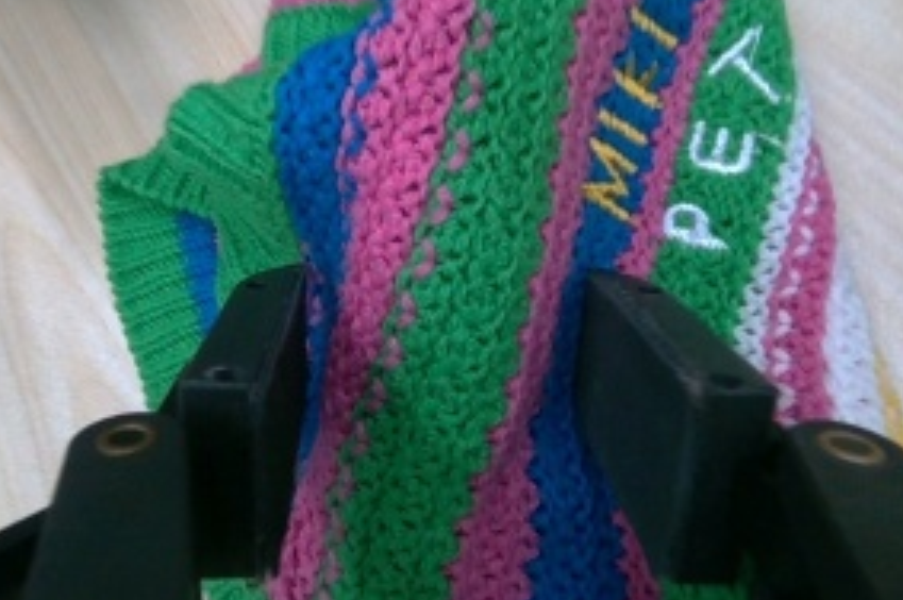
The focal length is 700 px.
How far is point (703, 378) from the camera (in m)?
0.065
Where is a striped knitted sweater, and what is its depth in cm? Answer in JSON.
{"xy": [508, 119], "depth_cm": 8.4}
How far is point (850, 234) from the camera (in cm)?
11.7
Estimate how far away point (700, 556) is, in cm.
6.7
